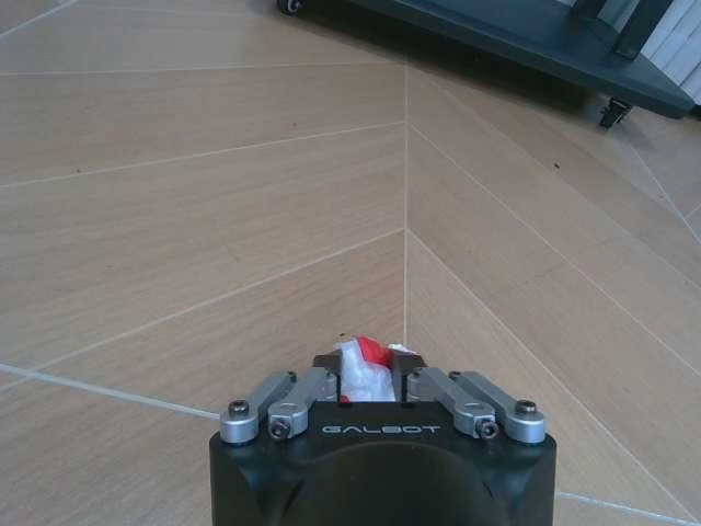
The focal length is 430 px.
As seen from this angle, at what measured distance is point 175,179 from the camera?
1.129 feet

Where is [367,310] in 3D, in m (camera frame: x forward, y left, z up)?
(0.311, -0.016, -0.032)

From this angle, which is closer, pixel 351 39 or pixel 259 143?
pixel 259 143

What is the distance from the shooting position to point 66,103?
0.365 meters

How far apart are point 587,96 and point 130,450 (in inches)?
36.19

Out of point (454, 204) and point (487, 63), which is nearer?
point (454, 204)

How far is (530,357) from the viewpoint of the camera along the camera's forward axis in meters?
0.325

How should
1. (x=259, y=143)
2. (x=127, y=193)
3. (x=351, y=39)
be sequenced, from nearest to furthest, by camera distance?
(x=127, y=193)
(x=259, y=143)
(x=351, y=39)

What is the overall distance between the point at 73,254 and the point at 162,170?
0.344 ft

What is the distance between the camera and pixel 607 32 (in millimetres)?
830

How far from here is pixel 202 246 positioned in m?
0.308

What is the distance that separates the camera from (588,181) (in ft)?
1.847

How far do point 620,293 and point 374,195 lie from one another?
26.0 cm

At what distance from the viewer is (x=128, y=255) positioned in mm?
284

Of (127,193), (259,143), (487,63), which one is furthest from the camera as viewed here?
(487,63)

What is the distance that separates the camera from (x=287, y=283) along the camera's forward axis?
306 millimetres

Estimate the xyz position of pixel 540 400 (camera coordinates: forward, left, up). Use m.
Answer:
(0.301, -0.138, -0.095)

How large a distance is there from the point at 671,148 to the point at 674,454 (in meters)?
0.677

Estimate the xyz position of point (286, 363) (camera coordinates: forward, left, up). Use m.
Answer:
(0.264, 0.036, -0.060)

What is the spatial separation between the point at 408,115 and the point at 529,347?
330mm

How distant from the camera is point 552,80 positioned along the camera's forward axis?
0.807m

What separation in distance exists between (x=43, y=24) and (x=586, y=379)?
0.602 m

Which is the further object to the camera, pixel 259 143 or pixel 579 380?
pixel 259 143
